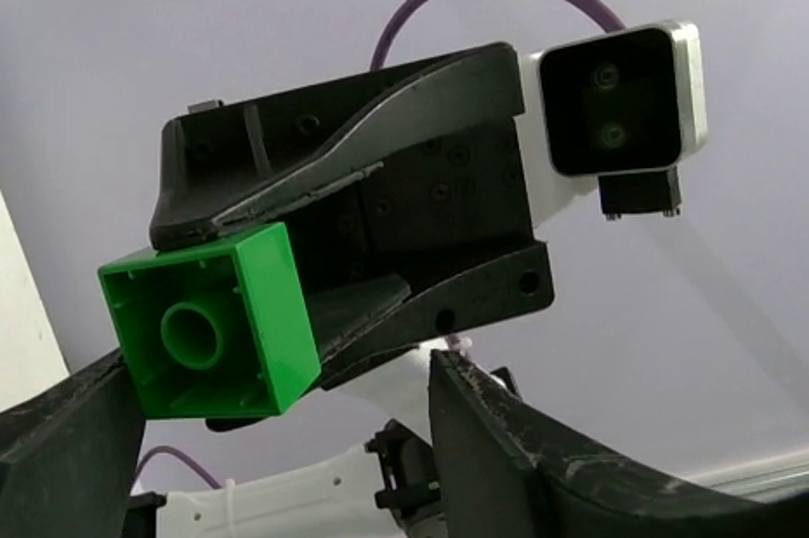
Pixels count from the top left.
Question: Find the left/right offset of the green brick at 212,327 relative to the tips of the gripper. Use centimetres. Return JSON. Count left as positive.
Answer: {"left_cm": 1.4}

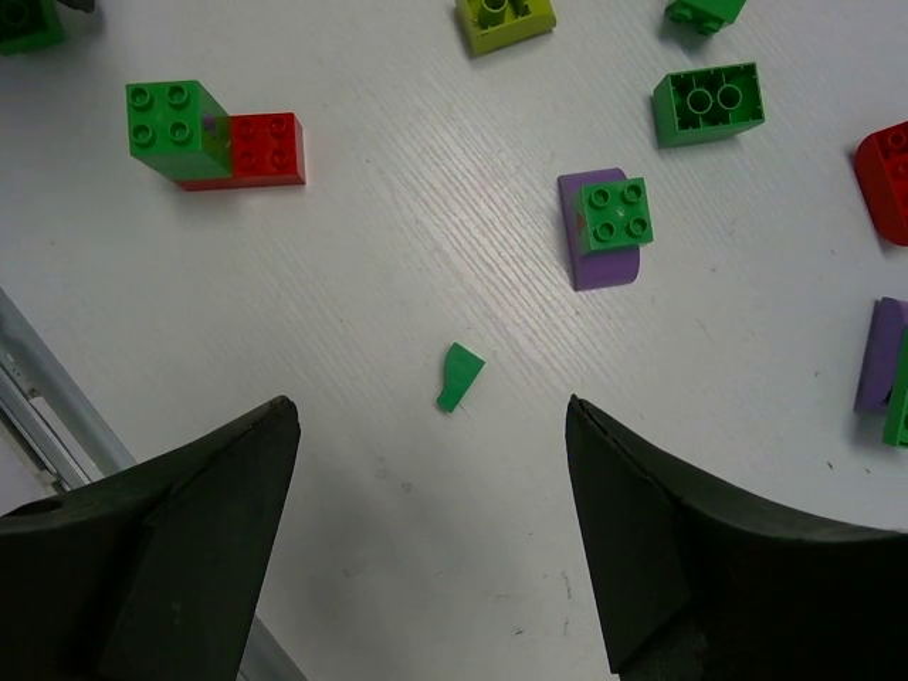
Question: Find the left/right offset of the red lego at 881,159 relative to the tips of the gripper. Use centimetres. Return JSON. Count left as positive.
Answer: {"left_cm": -23.1}

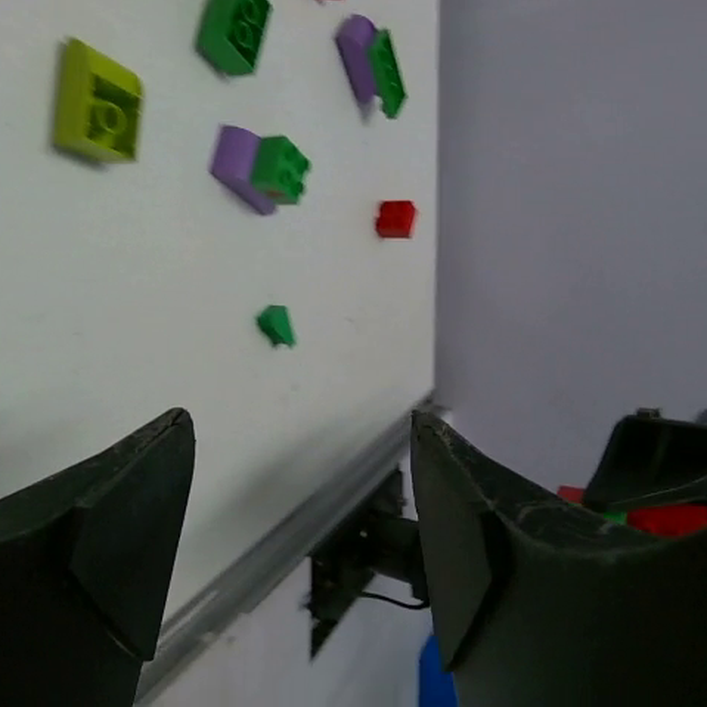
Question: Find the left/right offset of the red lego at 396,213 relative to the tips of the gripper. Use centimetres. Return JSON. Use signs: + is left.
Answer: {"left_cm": -7.5}

